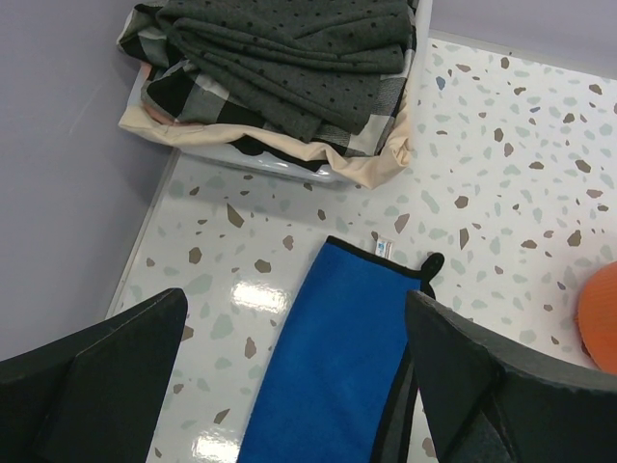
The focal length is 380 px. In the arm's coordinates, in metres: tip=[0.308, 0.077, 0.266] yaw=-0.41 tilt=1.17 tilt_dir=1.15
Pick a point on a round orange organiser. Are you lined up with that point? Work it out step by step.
Round orange organiser: pixel (599, 296)
Spot straight below the gripper: (295, 336)
Offset right in the image ≈ 0.301 m
Offset up in the image ≈ 0.035 m
Image right, in the arm's axes = (cos(yaw), sin(yaw)) = (cos(-0.41), sin(-0.41)) = (0.917, -0.399)
Image up, in the arm's axes = (-sin(yaw), cos(yaw)) = (0.399, 0.917)
Move = offset right × image right + offset up × image up = 0.301 × (0.917, -0.399) + 0.035 × (0.399, 0.917) = (0.290, -0.088) m
Goal = tip + move = (0.308, 0.077) + (0.290, -0.088) = (0.598, -0.011) m
Distance to move = √(0.290² + (-0.088)²) = 0.303 m
Lined up (within 0.02 m)? 0.303 ≥ 0.02, so no
